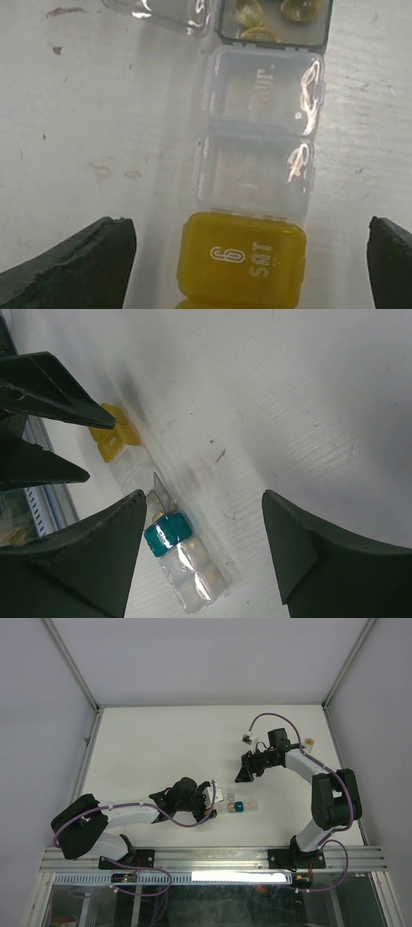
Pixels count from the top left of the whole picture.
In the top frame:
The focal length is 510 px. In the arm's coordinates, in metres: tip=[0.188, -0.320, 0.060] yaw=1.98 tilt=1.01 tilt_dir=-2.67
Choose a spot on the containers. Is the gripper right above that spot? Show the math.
Containers: at (259, 111)
Going straight down, the gripper lands at: (252, 230)
Gap right in the picture ≈ 0.002 m
Gap up in the picture ≈ 0.040 m
Picture right, in the arm's axes = (cos(yaw), sin(yaw)) = (cos(1.98), sin(1.98)) = (-0.398, 0.917)
Picture up, in the arm's axes = (-sin(yaw), cos(yaw)) = (-0.917, -0.398)
Move = gap right · picture right + gap up · picture up = 0.002 · (-0.398, 0.917) + 0.040 · (-0.917, -0.398) = (-0.037, -0.014) m
Target = tip + move = (0.188, -0.320) + (-0.037, -0.014) = (0.151, -0.334) m
Distance to move = √((-0.037)² + (-0.014)²) = 0.040 m
Lined up (within 0.02 m)? 0.040 ≥ 0.02, so no
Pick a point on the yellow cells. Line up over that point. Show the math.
Yellow cells: at (237, 292)
Going straight down, the gripper lands at: (252, 230)
Gap right in the picture ≈ -0.004 m
Gap up in the picture ≈ -0.020 m
Picture right, in the arm's axes = (cos(yaw), sin(yaw)) = (cos(1.98), sin(1.98)) = (-0.398, 0.917)
Picture up, in the arm's axes = (-sin(yaw), cos(yaw)) = (-0.917, -0.398)
Move = gap right · picture right + gap up · picture up = -0.004 · (-0.398, 0.917) + (-0.020) · (-0.917, -0.398) = (0.020, 0.004) m
Target = tip + move = (0.188, -0.320) + (0.020, 0.004) = (0.208, -0.316) m
Distance to move = √(0.020² + 0.004²) = 0.02040 m
Lined up before moving (within 0.02 m)? 0.02040 ≥ 0.02, so no
